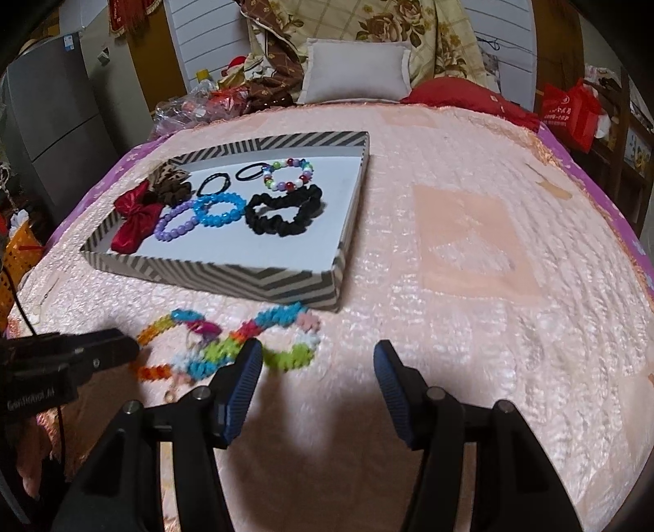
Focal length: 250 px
Operator: From where this photo was taken, how far away is the striped tray?
Robot: 14.2 centimeters.
Operator: What is the length of the black scrunchie @ (x=305, y=198) at its widest or tallest, whichever is longer?
Robot: 6.8 centimeters.
Operator: What is the distance between the camera and the black scrunchie @ (x=305, y=198)?
Robot: 22.5 centimeters.
Operator: Length of the straight line joining the red bow @ (x=142, y=217) and the black scrunchie @ (x=305, y=198)?
Robot: 20.7 centimeters.
